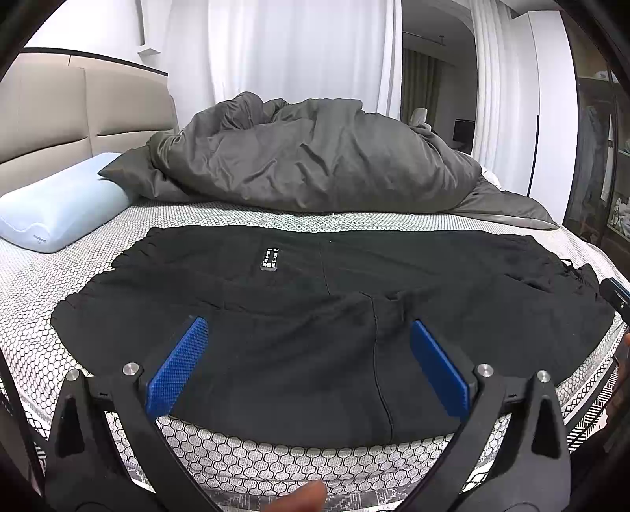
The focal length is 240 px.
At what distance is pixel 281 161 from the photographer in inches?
26.60

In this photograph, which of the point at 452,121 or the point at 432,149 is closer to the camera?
the point at 432,149

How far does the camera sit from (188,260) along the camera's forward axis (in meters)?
0.41

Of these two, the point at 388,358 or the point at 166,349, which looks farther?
the point at 388,358

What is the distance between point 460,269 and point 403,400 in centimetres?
36.6

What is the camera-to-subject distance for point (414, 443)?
0.16 m

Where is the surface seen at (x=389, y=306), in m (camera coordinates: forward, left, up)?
(0.348, -0.126, -0.083)

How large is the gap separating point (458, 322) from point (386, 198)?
45.4 cm

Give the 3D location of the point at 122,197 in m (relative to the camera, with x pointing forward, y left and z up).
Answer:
(0.610, 0.605, 0.180)

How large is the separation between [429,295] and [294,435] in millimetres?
312

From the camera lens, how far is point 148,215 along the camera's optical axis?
601 mm

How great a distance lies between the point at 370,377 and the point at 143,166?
900 mm

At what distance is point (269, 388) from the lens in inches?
8.25

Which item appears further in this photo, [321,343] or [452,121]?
[452,121]

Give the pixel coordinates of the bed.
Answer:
[32, 315]

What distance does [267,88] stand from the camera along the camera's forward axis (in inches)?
62.65

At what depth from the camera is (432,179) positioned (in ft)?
2.15

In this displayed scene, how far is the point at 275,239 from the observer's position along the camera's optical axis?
1.687 ft
